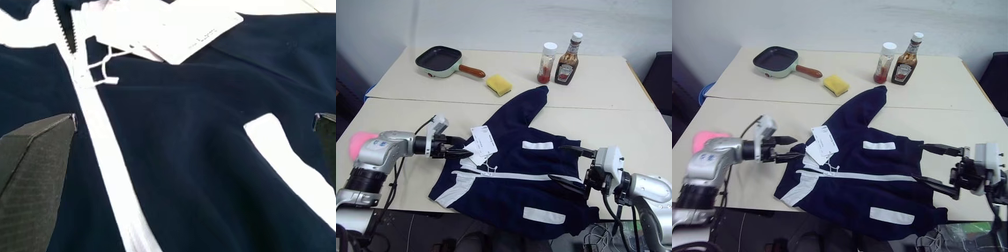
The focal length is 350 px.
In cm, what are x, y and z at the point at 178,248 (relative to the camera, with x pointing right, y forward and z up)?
(0.5, 16.8, -5.7)

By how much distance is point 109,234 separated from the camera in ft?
0.562

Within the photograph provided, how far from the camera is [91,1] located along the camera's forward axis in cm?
31.0

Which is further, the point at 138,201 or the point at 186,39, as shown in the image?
the point at 186,39

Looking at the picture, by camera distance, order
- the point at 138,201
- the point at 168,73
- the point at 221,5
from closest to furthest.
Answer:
1. the point at 138,201
2. the point at 168,73
3. the point at 221,5

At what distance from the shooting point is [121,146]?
0.207 meters

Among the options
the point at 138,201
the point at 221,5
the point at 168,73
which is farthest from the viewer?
the point at 221,5

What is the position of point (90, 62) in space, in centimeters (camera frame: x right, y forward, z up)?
(-5.9, 26.3, 4.9)

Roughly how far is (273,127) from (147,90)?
0.293 ft

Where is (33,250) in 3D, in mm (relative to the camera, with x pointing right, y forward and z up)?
(-27, 71, -25)

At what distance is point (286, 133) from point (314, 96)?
0.147 feet

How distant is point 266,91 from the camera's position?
252mm

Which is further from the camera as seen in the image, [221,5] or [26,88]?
[221,5]

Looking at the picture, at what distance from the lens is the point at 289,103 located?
0.800 feet

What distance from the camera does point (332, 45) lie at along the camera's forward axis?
289 mm

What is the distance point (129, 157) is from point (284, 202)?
86mm

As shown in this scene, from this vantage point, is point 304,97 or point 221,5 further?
point 221,5

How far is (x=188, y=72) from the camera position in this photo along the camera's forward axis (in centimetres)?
26.4

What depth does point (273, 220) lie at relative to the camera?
0.573 feet

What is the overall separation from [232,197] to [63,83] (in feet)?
0.447

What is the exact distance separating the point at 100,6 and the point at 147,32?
54mm

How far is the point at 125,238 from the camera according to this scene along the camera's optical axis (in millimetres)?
171

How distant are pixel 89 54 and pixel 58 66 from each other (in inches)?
1.07
